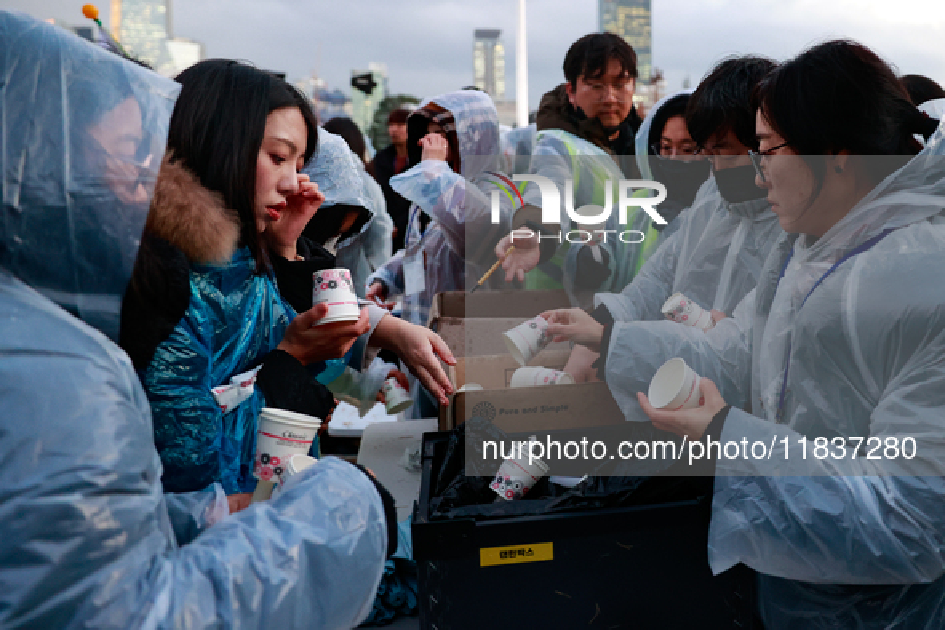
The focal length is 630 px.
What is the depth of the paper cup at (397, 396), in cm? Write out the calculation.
Edges: (391, 377), (399, 413)
True span ~ 12.3 cm
Apparent span = sqrt((399 - 391)**2 + (413 - 377)**2) = 37 px
Distance from the camera = focal length * true span / apparent span = 630 * 12.3 / 37 = 209.4 cm
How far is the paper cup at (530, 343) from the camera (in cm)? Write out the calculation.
Edges: (505, 345), (548, 323)
True span ~ 13.4 cm
Apparent span = sqrt((548 - 505)**2 + (345 - 323)**2) = 48 px
Distance from the camera = focal length * true span / apparent span = 630 * 13.4 / 48 = 175.9 cm
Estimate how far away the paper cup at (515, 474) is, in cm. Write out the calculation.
Edges: (489, 486), (533, 445)
True span ~ 12.4 cm
Apparent span = sqrt((533 - 489)**2 + (486 - 445)**2) = 60 px
Distance from the camera = focal length * true span / apparent span = 630 * 12.4 / 60 = 130.2 cm
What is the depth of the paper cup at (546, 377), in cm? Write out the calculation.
Edges: (510, 381), (572, 377)
True span ~ 17.3 cm
Apparent span = sqrt((572 - 510)**2 + (381 - 377)**2) = 62 px
Distance from the camera = focal length * true span / apparent span = 630 * 17.3 / 62 = 175.8 cm
